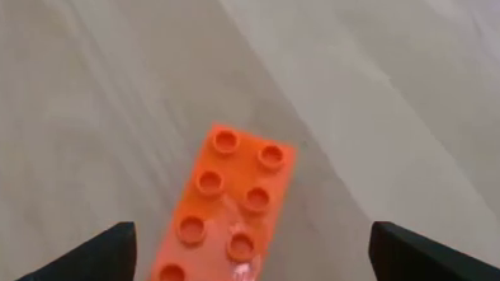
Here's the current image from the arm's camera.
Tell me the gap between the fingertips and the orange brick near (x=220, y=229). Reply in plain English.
Roughly 2.5 centimetres.
